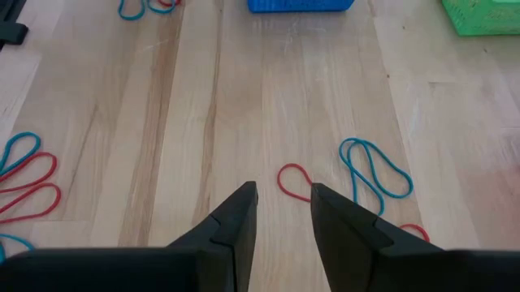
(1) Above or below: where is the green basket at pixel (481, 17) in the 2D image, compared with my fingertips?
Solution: Above.
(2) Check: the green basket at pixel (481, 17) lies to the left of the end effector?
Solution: No.
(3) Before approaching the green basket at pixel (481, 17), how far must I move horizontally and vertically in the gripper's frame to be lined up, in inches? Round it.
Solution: Right 9 inches; up 4 inches.
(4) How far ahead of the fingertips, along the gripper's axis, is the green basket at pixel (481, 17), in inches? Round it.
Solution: About 9 inches.
